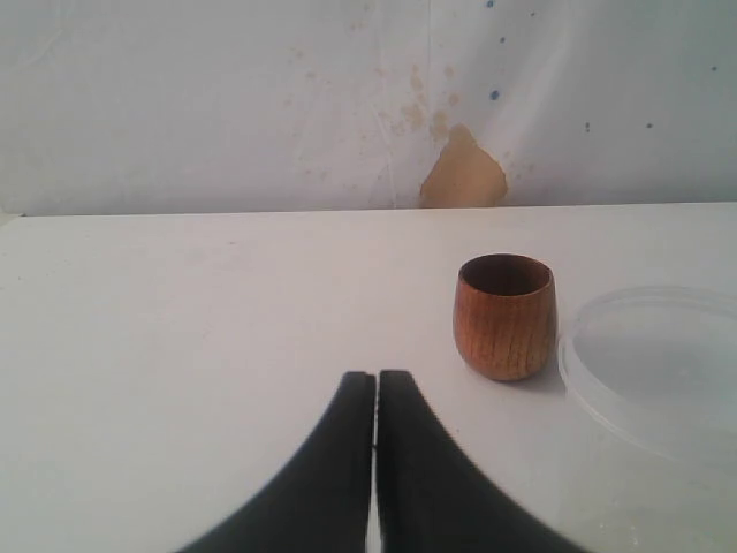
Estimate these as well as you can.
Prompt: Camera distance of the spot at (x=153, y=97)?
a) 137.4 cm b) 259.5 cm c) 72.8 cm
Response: c) 72.8 cm

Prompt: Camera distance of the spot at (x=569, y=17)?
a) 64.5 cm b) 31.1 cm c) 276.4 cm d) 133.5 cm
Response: a) 64.5 cm

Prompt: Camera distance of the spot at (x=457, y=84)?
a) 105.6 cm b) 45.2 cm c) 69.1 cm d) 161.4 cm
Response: c) 69.1 cm

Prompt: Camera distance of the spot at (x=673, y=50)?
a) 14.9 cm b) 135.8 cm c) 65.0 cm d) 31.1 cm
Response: c) 65.0 cm

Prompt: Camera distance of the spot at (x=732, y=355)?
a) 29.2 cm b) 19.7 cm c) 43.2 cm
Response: c) 43.2 cm

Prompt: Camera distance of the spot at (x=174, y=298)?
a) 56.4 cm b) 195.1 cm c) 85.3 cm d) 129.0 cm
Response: a) 56.4 cm

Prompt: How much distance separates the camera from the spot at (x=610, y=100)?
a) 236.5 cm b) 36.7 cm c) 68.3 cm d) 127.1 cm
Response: c) 68.3 cm

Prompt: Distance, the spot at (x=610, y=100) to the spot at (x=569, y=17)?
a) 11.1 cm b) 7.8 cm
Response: a) 11.1 cm

